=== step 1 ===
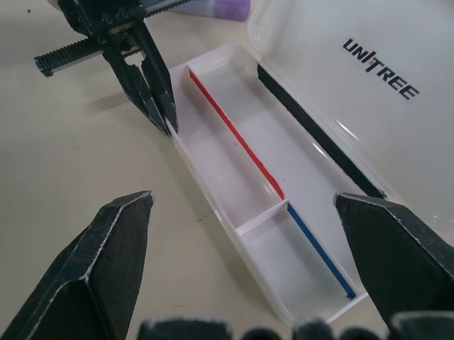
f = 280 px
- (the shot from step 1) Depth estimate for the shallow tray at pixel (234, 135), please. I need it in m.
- approximately 0.204 metres
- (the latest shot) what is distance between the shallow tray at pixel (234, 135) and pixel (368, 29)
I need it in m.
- approximately 0.107 metres
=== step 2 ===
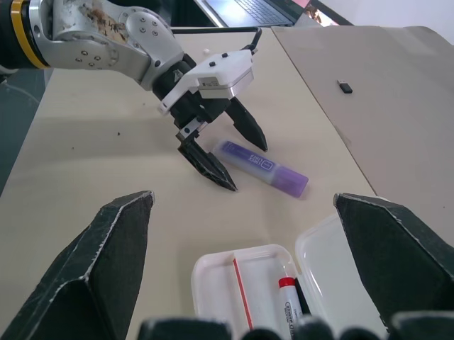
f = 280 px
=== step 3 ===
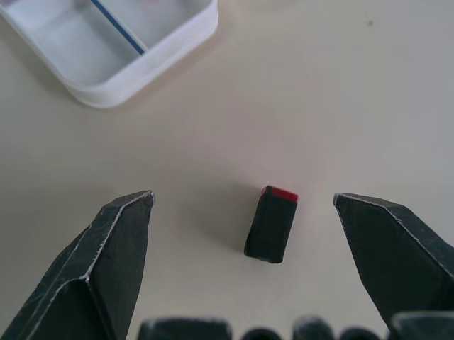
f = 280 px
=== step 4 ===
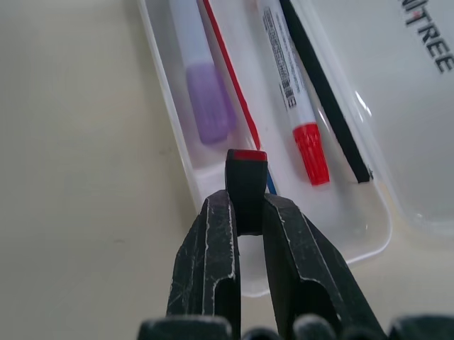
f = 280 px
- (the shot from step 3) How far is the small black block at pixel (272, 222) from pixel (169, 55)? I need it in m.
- approximately 0.092 metres
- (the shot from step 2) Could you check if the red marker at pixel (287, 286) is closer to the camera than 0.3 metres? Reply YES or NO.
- YES
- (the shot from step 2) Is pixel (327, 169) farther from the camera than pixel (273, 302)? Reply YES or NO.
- YES
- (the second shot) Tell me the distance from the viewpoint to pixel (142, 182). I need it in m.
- approximately 0.298 metres
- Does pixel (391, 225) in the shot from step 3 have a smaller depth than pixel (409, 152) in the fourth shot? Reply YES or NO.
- YES
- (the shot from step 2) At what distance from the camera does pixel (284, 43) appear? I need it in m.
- approximately 0.551 metres
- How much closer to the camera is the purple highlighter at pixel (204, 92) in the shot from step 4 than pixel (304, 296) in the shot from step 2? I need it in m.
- 0.084 metres
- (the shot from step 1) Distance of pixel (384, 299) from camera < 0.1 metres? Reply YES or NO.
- YES
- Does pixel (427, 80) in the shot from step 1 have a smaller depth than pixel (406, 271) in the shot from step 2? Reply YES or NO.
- NO
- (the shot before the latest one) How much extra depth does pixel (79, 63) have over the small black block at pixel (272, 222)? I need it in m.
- approximately 0.022 metres
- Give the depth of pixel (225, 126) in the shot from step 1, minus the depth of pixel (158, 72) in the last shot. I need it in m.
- 0.051 metres
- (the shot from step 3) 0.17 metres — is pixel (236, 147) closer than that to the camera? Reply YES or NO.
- YES
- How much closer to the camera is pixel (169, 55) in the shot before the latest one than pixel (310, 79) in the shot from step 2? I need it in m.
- 0.336 metres
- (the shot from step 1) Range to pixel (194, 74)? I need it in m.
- approximately 0.230 metres
